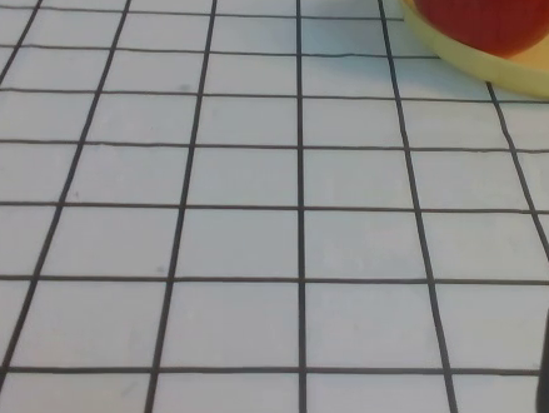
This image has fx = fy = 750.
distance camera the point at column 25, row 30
~416 millimeters
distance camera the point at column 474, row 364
~254 millimeters
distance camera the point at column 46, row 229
~307 millimeters
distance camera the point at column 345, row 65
~390 millimeters
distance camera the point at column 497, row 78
~364 millimeters
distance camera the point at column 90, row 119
~360 millimeters
